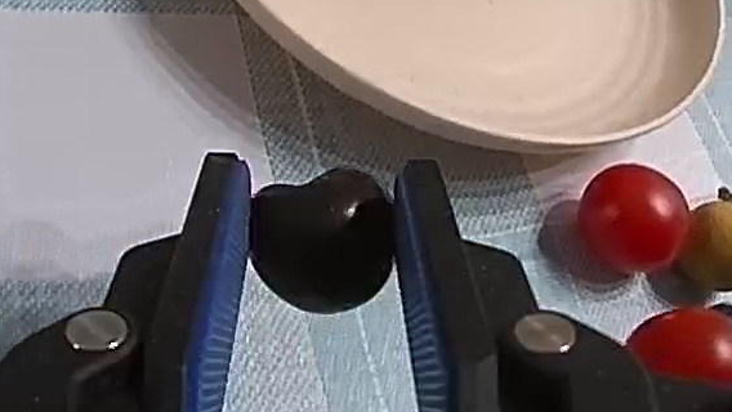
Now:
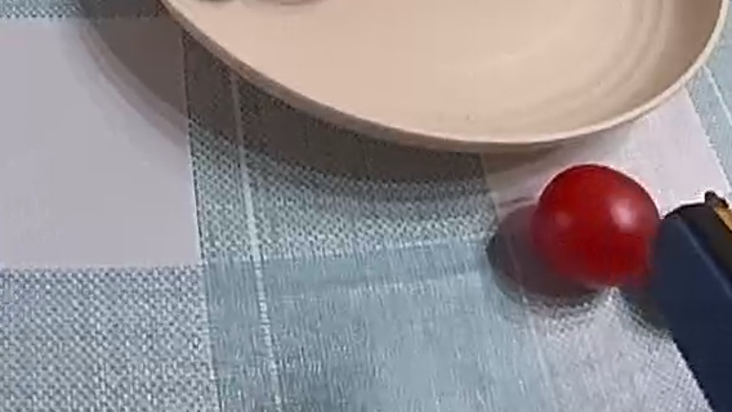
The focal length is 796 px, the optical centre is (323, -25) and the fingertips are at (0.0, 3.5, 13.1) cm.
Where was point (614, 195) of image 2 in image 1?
[653, 191]
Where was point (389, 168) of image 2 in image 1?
[448, 165]
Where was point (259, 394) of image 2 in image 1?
[362, 388]
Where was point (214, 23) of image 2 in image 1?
[290, 20]
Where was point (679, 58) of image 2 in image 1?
[687, 69]
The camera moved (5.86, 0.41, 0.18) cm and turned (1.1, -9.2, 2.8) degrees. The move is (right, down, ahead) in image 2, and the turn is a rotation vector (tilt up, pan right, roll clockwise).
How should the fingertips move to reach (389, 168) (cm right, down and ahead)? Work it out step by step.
Same point in image 1: (448, 165)
Lens distortion: small
With the camera's turn undone = (448, 165) rotated by (-1.1, 9.2, -2.8) degrees = (595, 179)
Shift in x = 595 − 389 = 206 px
Pixels from centre = 595 − 323 = 272 px
Depth = (focal length × move right − pixels from centre × move ahead) ÷ shift = (796 × 5.86 − 272 × 0.18) ÷ 206 = (4664.56 − 48.96) ÷ 206 = 4615.6 ÷ 206 = 22.4 cm
Right of the camera ≈ 1.9 cm
Down from the camera ≈ 5.6 cm
From the fingertips = (right, down, depth) − fingertips = (1.9, 5.6, 22.4) − (0.0, 3.5, 13.1) = (1.9, 2.1, 9.3) cm
If I closed now, would that point be between the fingertips? no
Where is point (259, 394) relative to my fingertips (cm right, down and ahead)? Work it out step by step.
Same point in image 1: (362, 388)
Lens distortion: large, but it has little effect on this depth
With the camera's turn undone = (362, 388) rotated by (-1.1, 9.2, -2.8) degrees = (515, 412)
Shift in x = 515 − 259 = 256 px
Pixels from centre = 515 − 323 = 192 px
Depth = (focal length × move right − pixels from centre × move ahead) ÷ shift = (796 × 5.86 − 192 × 0.18) ÷ 256 = (4664.56 − 34.56) ÷ 256 = 4630 ÷ 256 = 18.1 cm
Right of the camera ≈ -1.6 cm
Down from the camera ≈ 10.7 cm
From the fingertips = (right, down, depth) − fingertips = (-1.6, 10.7, 18.1) − (0.0, 3.5, 13.1) = (-1.6, 7.2, 5.0) cm
If I closed now, would that point be between the fingertips? no
